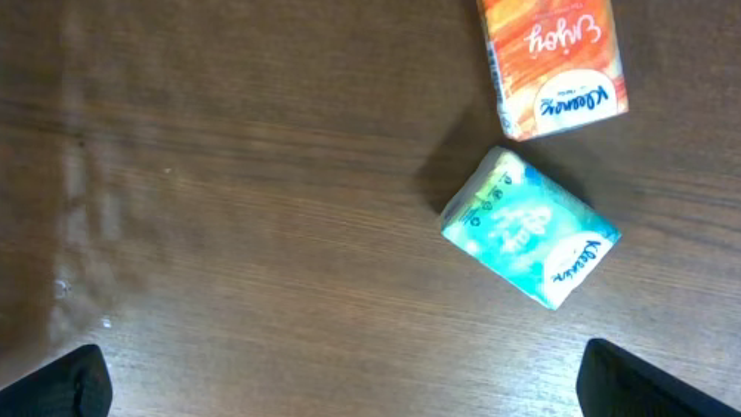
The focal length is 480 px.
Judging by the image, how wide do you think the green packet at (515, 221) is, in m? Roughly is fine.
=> 0.05 m.
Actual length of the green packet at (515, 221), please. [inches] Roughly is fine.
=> 3 in.
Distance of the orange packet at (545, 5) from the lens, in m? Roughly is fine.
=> 0.21 m.
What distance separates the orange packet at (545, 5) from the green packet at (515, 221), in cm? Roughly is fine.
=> 10 cm.
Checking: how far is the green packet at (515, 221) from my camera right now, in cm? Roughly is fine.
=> 24 cm.
